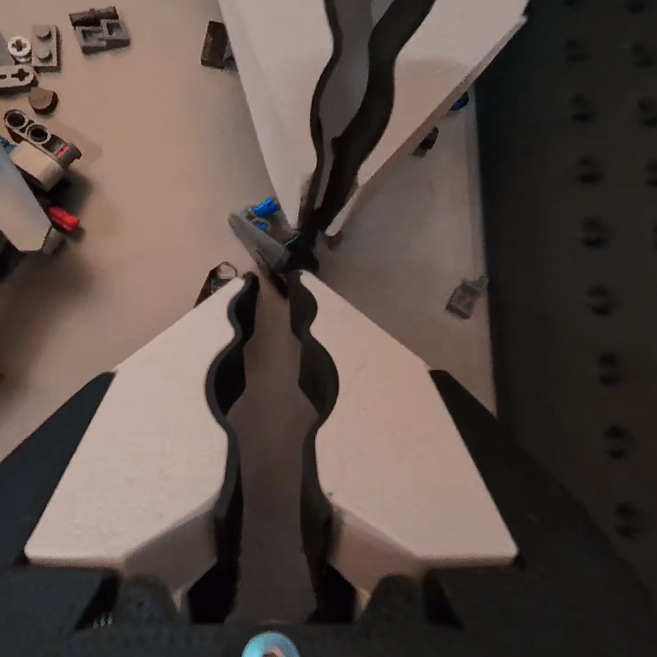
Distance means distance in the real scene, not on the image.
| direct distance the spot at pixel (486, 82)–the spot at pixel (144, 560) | 19 cm |
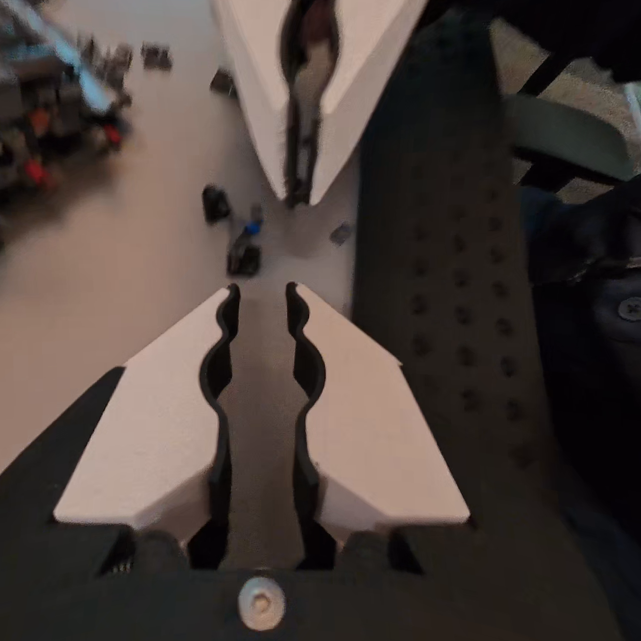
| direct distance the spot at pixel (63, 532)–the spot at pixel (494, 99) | 34 cm |
